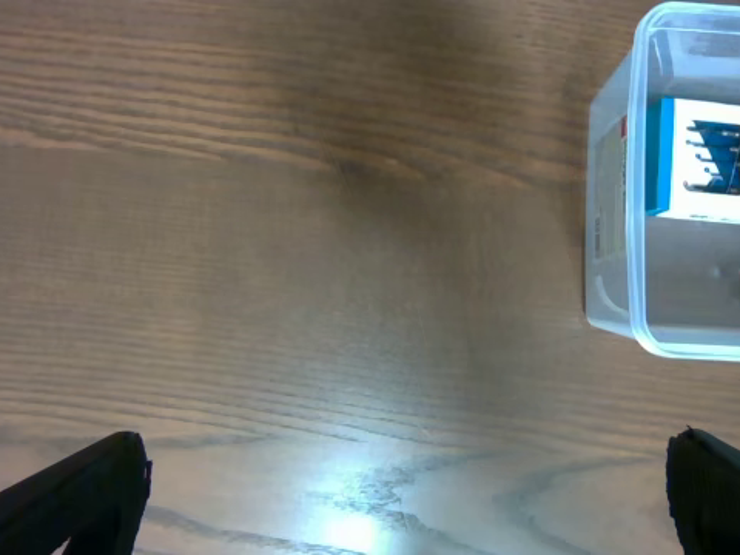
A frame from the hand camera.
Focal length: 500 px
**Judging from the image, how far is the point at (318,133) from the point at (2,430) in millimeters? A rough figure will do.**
281 mm

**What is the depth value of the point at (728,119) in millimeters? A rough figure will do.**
312 mm

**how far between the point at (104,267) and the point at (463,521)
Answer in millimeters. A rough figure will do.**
292 mm

